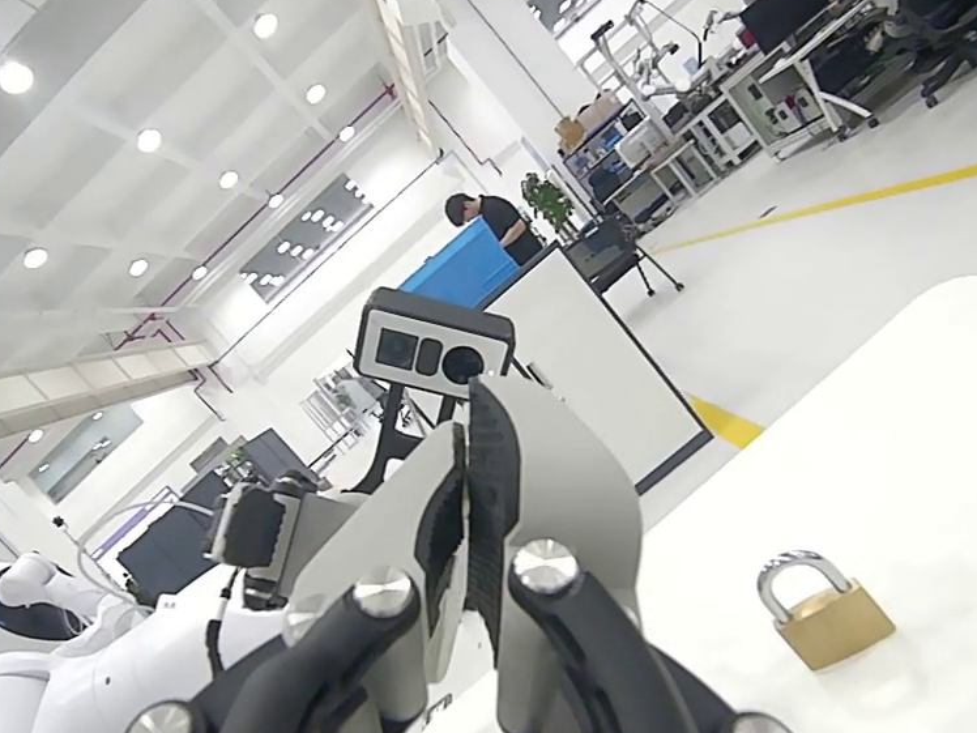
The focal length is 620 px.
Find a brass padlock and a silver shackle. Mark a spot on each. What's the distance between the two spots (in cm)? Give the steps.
Brass padlock: at (840, 621), depth ≈ 28.8 cm
Silver shackle: at (783, 563), depth ≈ 29.3 cm
Offset across the image ≈ 3.7 cm
Depth offset = 29.3 - 28.8 = 0.5 cm
Distance = √(offset across the image² + depth offset²) = √(3.7² + 0.5²) = 3.7 cm
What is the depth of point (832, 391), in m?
0.477
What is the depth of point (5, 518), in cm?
484.6
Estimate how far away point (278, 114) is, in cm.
566.8
